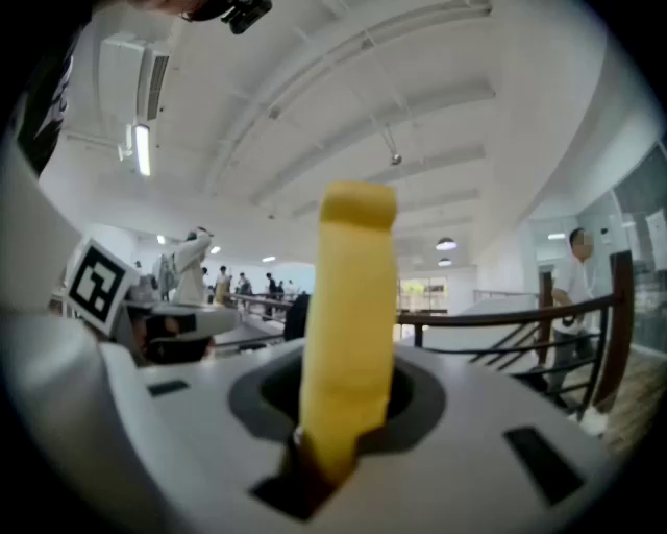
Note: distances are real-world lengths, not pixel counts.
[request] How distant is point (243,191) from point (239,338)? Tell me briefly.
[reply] The Euclidean distance from point (239,338) to point (243,191) measures 363 centimetres.
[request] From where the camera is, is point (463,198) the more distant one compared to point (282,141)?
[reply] Yep
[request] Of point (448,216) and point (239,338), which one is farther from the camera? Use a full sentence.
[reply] In this photo, of point (239,338) and point (448,216), the more distant one is point (448,216).
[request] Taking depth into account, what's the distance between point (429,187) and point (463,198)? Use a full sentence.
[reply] The direct distance between point (429,187) and point (463,198) works out to 98 centimetres.
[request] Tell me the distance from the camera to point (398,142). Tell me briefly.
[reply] The depth at point (398,142) is 222 centimetres.
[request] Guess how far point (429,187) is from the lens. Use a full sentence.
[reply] Seen from the camera, point (429,187) lies at a depth of 320 centimetres.
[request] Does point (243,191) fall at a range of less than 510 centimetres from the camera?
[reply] Yep
